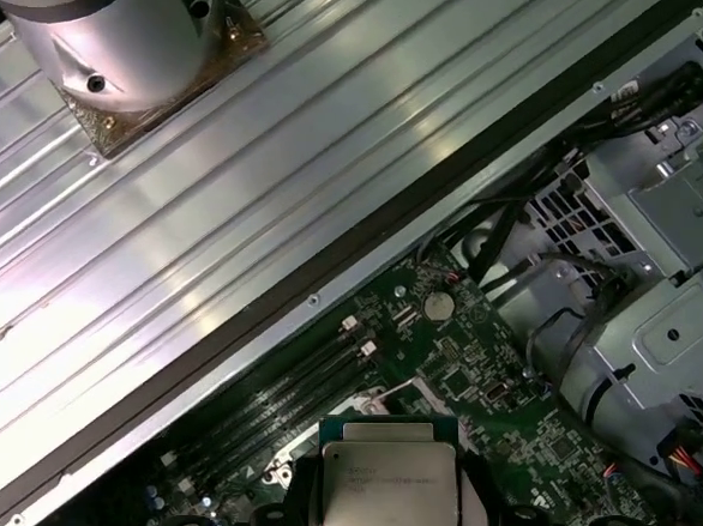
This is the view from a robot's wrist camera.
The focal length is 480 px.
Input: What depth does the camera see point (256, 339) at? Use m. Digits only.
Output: 0.178
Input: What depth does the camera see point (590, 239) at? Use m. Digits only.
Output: 0.285
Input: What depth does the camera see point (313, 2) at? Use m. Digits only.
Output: 0.388
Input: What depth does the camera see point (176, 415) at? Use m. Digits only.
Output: 0.177
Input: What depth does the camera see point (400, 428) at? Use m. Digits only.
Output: 0.155
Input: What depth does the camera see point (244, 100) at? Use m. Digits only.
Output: 0.380
